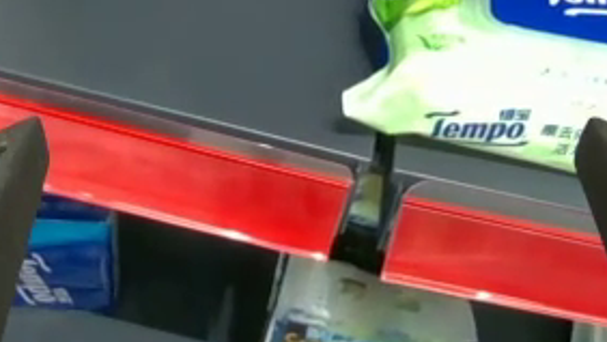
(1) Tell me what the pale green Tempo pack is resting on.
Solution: A dark grey shelf
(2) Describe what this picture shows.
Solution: A gripper's dark fingers frame a close view of grey store shelving with red edge strips, a pale green Tempo pack on the upper shelf and a blue package below.
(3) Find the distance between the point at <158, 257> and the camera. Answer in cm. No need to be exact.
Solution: I'd say 72 cm.
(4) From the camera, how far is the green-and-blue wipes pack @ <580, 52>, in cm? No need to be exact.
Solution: Somewhere near 28 cm.
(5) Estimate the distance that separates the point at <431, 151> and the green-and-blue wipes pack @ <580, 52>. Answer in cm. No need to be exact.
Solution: Roughly 7 cm.
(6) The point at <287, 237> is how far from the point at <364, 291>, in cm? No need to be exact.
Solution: I get 22 cm.
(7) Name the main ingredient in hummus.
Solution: Chickpeas
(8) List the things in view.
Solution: Dark gripper fingers, a grey shelf, red shelf-edge strips, a green Tempo pack, a blue package and a pale, partly see-through package.
